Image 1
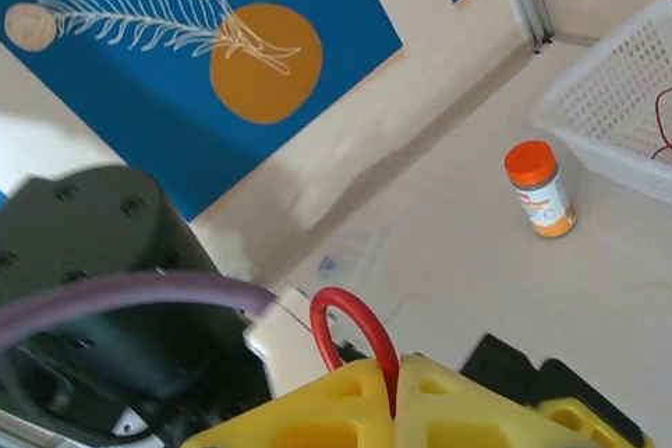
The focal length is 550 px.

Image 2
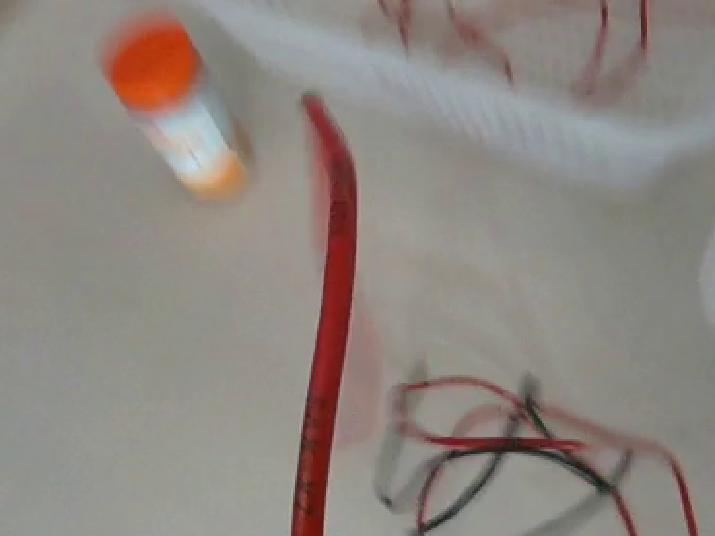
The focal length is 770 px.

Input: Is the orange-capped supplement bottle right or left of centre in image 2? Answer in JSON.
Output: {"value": "left"}
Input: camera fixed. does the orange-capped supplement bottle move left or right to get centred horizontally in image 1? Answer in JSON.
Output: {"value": "left"}
